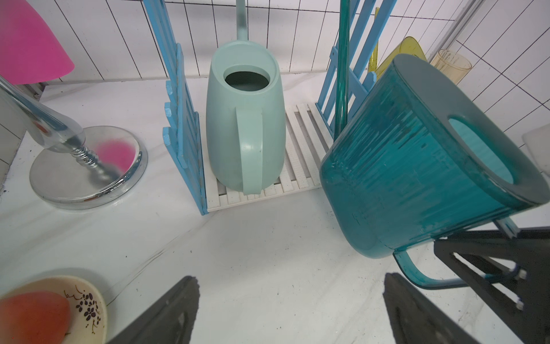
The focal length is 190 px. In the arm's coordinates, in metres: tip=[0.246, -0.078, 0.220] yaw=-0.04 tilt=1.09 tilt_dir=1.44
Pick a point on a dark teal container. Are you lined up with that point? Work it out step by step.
Dark teal container: pixel (424, 172)
Where the gripper would land if it went straight down: (254, 302)
Offset right in the picture ≈ 0.134 m
Offset up in the picture ≈ 0.085 m
Picture right, in the arm's axes = (cos(yaw), sin(yaw)) = (cos(-0.04), sin(-0.04)) = (0.999, -0.040)
Picture up, in the arm's axes = (-sin(yaw), cos(yaw)) = (0.040, 0.999)
Move = offset right × picture right + offset up × picture up = 0.134 × (0.999, -0.040) + 0.085 × (0.040, 0.999) = (0.137, 0.080) m
Goal = tip + move = (0.246, -0.078) + (0.137, 0.080) = (0.383, 0.002) m
Length of the move = √(0.137² + 0.080²) = 0.159 m
Lined up (within 0.02 m)? 0.159 ≥ 0.02, so no
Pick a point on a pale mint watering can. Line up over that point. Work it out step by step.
Pale mint watering can: pixel (245, 102)
Where the gripper would land if it went straight down: (254, 302)
Offset right in the picture ≈ -0.035 m
Offset up in the picture ≈ 0.166 m
Picture right, in the arm's axes = (cos(yaw), sin(yaw)) = (cos(-0.04), sin(-0.04)) = (0.999, -0.040)
Picture up, in the arm's axes = (-sin(yaw), cos(yaw)) = (0.040, 0.999)
Move = offset right × picture right + offset up × picture up = -0.035 × (0.999, -0.040) + 0.166 × (0.040, 0.999) = (-0.028, 0.167) m
Goal = tip + move = (0.246, -0.078) + (-0.028, 0.167) = (0.218, 0.089) m
Length of the move = √((-0.028)² + 0.167²) = 0.169 m
Lined up before moving (within 0.02 m)? 0.169 ≥ 0.02, so no
